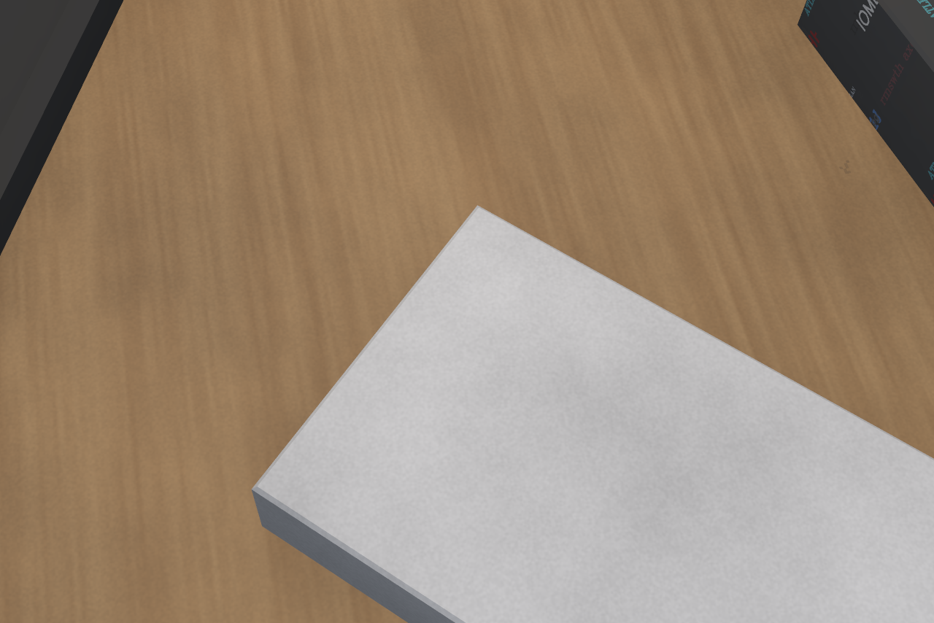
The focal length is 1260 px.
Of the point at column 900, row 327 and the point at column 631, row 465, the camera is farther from the point at column 900, row 327.
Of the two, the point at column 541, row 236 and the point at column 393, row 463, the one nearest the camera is the point at column 393, row 463.
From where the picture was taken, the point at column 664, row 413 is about 23.8 cm away.
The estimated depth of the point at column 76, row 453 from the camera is 25.1 cm.
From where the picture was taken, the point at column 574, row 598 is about 21.9 cm away.
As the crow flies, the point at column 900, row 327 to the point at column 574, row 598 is 10.4 cm.
